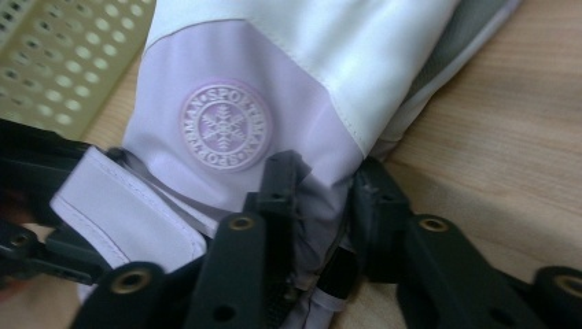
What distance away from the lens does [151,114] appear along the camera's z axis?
0.319 ft

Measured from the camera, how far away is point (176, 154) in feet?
0.317

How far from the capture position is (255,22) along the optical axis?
0.088 meters

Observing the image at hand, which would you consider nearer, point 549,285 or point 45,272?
point 549,285

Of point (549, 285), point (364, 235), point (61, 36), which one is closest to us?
point (549, 285)

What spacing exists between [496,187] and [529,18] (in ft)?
0.232

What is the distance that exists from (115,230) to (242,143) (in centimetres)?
4.9

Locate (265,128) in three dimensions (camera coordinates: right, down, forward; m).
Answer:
(-0.008, -0.011, 0.092)

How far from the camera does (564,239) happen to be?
8.7 cm

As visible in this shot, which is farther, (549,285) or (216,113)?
(216,113)

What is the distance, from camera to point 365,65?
0.084 metres

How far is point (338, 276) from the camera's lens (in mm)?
92

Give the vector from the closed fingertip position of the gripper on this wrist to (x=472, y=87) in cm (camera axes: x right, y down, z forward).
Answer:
(6.3, -3.7, 0.4)

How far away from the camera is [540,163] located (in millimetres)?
96

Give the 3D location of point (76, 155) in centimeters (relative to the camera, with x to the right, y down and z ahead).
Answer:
(-10.8, -0.4, 14.9)

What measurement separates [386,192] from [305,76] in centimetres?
4.2

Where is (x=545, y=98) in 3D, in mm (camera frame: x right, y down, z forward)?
(88, -23, 103)

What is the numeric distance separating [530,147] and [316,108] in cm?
7.4

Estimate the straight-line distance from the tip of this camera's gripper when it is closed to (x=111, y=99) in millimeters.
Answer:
254

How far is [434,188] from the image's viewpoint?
110 millimetres

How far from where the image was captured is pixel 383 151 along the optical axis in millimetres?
112

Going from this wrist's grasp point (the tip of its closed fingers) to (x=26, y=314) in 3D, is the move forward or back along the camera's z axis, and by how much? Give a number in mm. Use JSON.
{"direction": "forward", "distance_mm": 102}

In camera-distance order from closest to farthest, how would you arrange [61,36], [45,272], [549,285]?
1. [549,285]
2. [45,272]
3. [61,36]

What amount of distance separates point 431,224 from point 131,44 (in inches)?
12.13

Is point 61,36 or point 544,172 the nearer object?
point 544,172

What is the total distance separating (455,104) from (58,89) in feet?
0.975

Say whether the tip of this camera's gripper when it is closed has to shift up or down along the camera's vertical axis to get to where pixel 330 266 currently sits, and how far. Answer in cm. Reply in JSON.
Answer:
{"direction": "down", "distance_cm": 2.6}
